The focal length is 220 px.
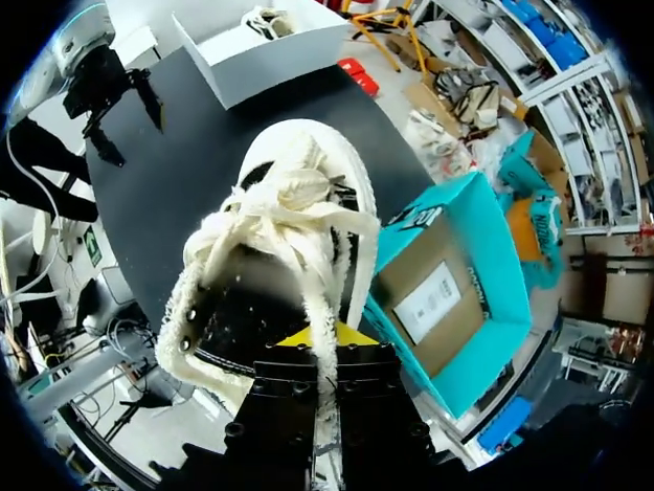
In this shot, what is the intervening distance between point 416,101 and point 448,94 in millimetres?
261

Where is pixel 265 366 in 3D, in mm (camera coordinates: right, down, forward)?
(-24, 48, 75)

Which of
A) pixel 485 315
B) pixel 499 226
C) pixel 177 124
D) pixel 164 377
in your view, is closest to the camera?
pixel 499 226

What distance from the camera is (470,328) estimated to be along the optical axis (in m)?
0.460

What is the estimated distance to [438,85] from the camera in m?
1.166

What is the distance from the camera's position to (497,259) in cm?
35.8

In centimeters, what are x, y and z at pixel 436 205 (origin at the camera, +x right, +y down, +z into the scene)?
(16.0, -5.8, 29.2)

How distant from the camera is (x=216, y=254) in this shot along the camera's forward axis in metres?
0.101

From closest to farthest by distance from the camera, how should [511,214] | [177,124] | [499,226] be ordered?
[499,226]
[177,124]
[511,214]

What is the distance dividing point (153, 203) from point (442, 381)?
2.488 ft

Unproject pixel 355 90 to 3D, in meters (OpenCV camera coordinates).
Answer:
(0.064, -0.359, 0.420)

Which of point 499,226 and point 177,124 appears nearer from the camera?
point 499,226

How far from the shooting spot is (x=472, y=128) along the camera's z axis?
3.950ft

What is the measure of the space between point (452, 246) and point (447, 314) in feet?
0.526

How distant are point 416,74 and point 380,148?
1649mm

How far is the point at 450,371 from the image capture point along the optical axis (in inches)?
16.59

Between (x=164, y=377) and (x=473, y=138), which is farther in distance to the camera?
(x=473, y=138)

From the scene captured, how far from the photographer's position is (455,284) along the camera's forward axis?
452 mm

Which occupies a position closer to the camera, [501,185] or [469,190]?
[469,190]

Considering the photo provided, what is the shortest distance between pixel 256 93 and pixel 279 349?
0.493 meters

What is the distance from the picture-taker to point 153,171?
33.9cm

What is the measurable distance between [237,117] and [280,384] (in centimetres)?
46.8

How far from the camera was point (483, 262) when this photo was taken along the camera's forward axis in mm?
396
